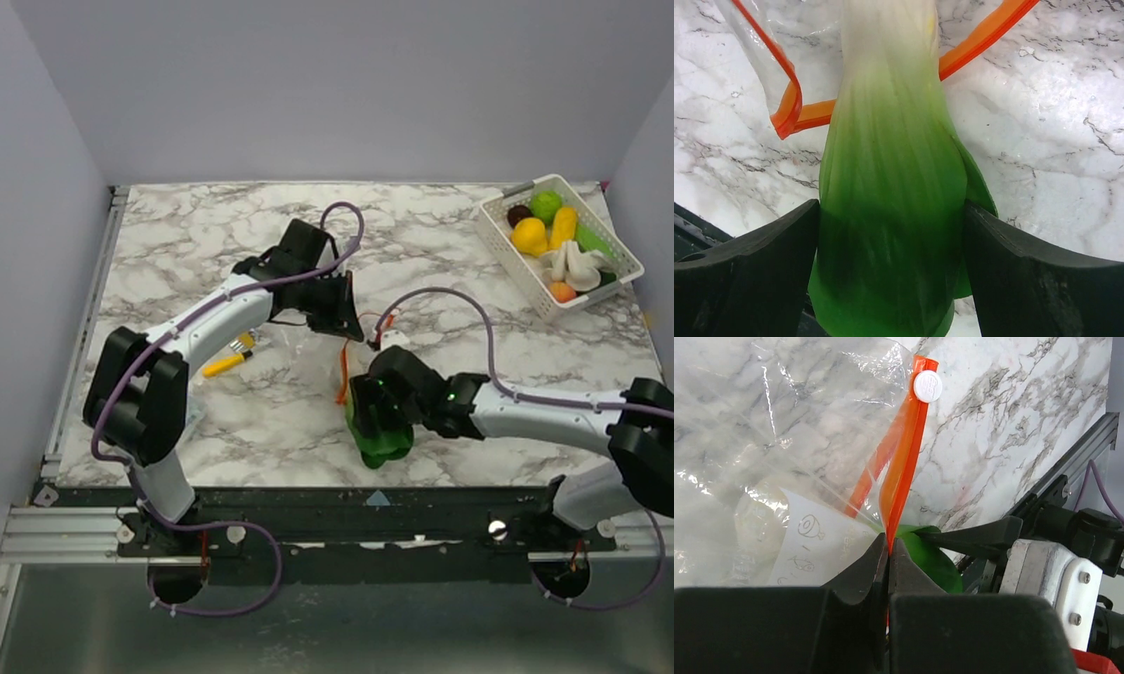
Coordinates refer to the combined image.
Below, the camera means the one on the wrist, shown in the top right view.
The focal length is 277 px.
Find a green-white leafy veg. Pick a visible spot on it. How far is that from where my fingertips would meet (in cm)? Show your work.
Where the fingertips would meet: at (889, 206), depth ≈ 14.9 cm
Green-white leafy veg: at (885, 106), depth ≈ 11.8 cm
Ahead = object depth - fingertip depth = 11.8 - 14.9 = -3.1 cm
Right of the fingertips ≈ -0.1 cm
Down from the fingertips ≈ -4.7 cm
Straight-line distance = √(ahead² + right² + down²) = √((-3.1)² + (-0.1)² + (-4.7)²) = 5.6 cm
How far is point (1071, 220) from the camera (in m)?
0.164
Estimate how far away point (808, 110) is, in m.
0.159
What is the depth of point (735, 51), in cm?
18.9
